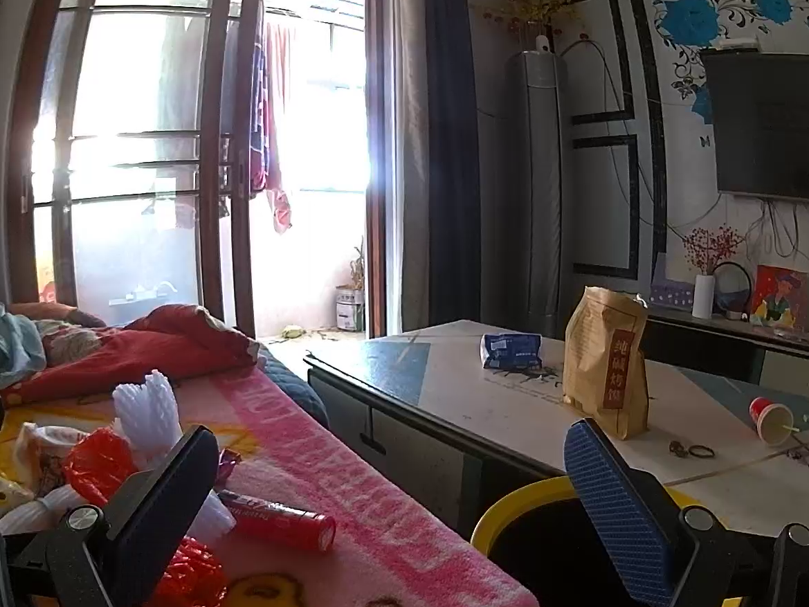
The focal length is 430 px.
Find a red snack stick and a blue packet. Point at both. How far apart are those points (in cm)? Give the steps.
Red snack stick: at (283, 518), depth ≈ 26.7 cm
Blue packet: at (511, 351), depth ≈ 106.7 cm
Gap in the image plane ≈ 39.7 cm
Depth gap = 106.7 - 26.7 = 80.0 cm
Total distance = √(gap in the image plane² + depth gap²) = √(39.7² + 80.0²) = 89.3 cm
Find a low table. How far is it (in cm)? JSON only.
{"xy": [456, 401], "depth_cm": 87.6}
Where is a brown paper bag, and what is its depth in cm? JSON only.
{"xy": [608, 358], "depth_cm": 66.6}
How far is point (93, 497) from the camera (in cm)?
19.8
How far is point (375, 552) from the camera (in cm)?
27.0
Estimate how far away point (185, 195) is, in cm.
161.7
